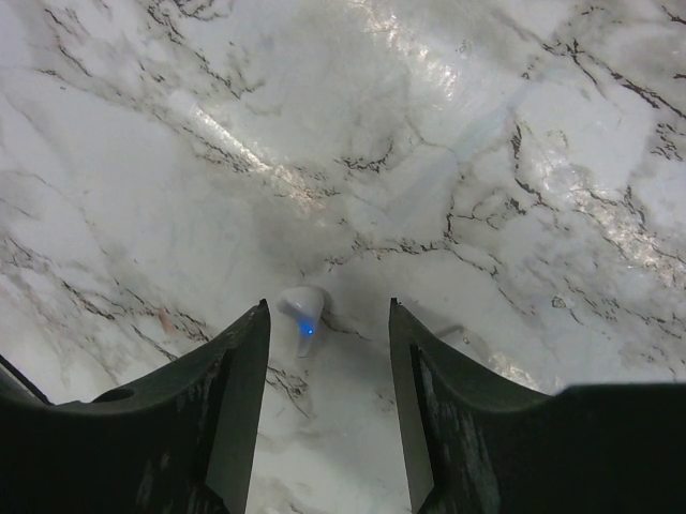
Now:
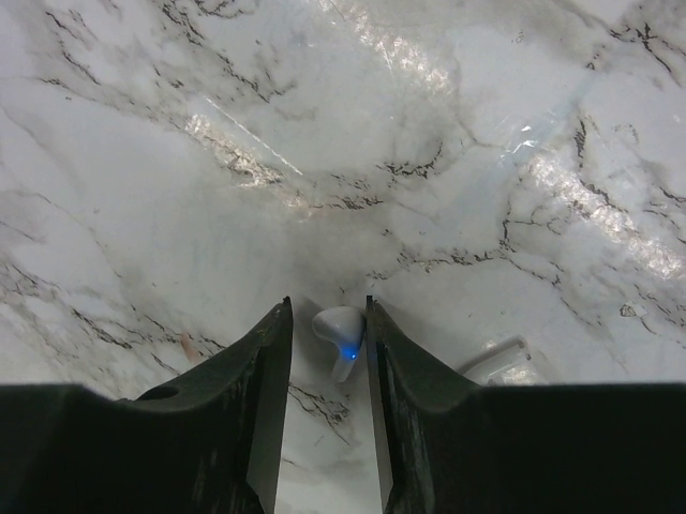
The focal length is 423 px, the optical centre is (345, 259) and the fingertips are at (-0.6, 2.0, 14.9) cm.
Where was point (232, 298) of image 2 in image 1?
[204, 276]
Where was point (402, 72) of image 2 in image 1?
[358, 75]
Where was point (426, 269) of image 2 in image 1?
[377, 256]
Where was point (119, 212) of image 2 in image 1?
[106, 193]
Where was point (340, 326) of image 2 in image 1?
[301, 304]
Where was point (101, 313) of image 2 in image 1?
[88, 286]
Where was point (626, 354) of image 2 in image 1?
[557, 343]
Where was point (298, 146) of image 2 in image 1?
[265, 139]
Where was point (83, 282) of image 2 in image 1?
[72, 256]
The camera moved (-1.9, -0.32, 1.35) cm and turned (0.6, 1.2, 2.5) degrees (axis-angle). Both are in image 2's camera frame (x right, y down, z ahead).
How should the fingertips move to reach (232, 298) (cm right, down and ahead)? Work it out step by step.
Match in image 1: (204, 276)
Lens distortion: small
Without the rotation = (204, 276) rotated by (-0.6, -1.2, -2.5) degrees = (195, 287)
Shift in x = 195 - 232 = -37 px
Pixels from centre = 195 - 345 = -150 px
Depth = (focal length × move right - pixels from centre × move ahead) / shift = (423 × (-1.9) - (-150) × 1.35) / (-37) = (-803.7 - (-202.5)) / (-37) = -601.2 / (-37) = 16.2 cm
Right of the camera = (x - centre x) × depth / focal length = (232 - 345) × 16.2 / 423 = -4.3 cm
Down from the camera = (y - centre y) × depth / focal length = (298 - 259) × 16.2 / 423 = 1.5 cm
From the fingertips = (right, down, depth) - fingertips = (-4.3, 1.5, 16.2) - (-0.6, 2.0, 14.9) = (-3.7, -0.5, 1.3) cm
Between the fingers? maybe
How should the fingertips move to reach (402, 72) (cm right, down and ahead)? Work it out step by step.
Match in image 1: (358, 75)
Lens distortion: small
Without the rotation = (358, 75) rotated by (-0.6, -1.2, -2.5) degrees = (341, 80)
Shift in x = 341 - 402 = -61 px
Pixels from centre = 341 - 345 = -4 px
Depth = (focal length × move right - pixels from centre × move ahead) / shift = (423 × (-1.9) - (-4) × 1.35) / (-61) = (-803.7 - (-5.4)) / (-61) = -798.3 / (-61) = 13.1 cm
Right of the camera = (x - centre x) × depth / focal length = (402 - 345) × 13.1 / 423 = 1.8 cm
Down from the camera = (y - centre y) × depth / focal length = (72 - 259) × 13.1 / 423 = -5.8 cm
From the fingertips = (right, down, depth) - fingertips = (1.8, -5.8, 13.1) - (-0.6, 2.0, 14.9) = (2.4, -7.8, -1.8) cm
Between the fingers? no
